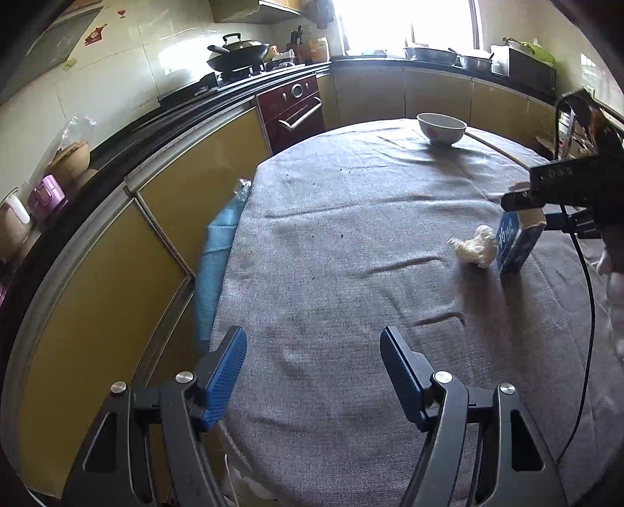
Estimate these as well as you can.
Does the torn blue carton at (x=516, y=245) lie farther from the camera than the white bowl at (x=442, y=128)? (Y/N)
N.
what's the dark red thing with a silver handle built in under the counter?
it looks like an oven.
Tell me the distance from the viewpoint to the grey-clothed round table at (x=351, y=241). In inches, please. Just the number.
10.7
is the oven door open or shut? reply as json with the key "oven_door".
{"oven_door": "shut"}
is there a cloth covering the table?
yes, a grey cloth is spread over the table.
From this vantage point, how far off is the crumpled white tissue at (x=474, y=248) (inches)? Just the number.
7.9
